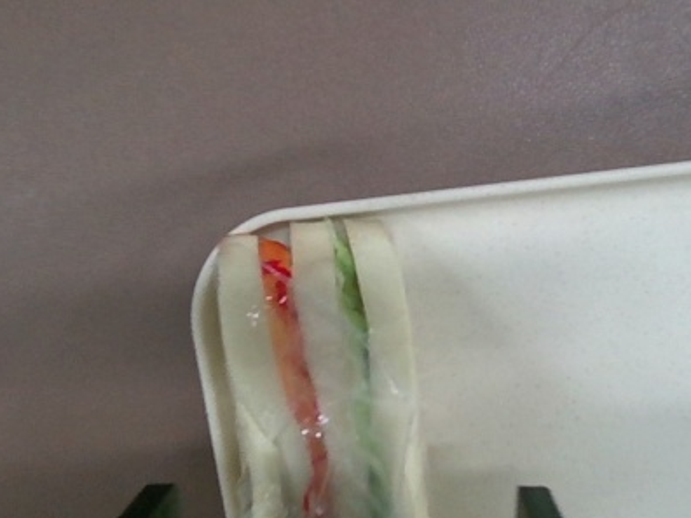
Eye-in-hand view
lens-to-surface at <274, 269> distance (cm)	18.8
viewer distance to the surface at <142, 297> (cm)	22.2
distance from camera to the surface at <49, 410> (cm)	23.4
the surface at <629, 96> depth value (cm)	18.6
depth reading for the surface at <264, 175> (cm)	20.9
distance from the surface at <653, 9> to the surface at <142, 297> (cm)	17.5
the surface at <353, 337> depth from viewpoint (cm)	17.8
